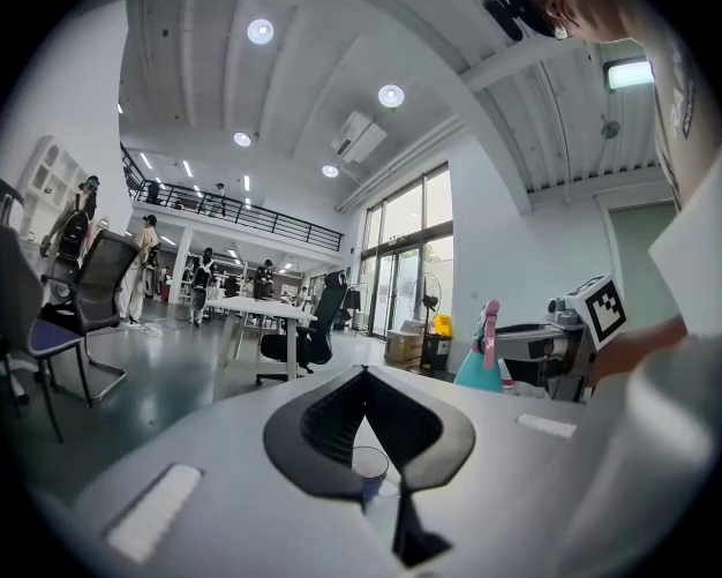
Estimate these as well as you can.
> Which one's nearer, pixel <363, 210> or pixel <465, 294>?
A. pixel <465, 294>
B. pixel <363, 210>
A
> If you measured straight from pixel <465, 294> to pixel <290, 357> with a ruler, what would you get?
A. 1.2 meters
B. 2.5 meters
B
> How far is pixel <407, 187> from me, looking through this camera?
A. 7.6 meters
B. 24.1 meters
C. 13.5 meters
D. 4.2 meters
D
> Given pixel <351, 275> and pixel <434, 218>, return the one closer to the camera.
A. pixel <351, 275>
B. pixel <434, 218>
B
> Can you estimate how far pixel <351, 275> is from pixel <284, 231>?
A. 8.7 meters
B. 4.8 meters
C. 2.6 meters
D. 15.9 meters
C
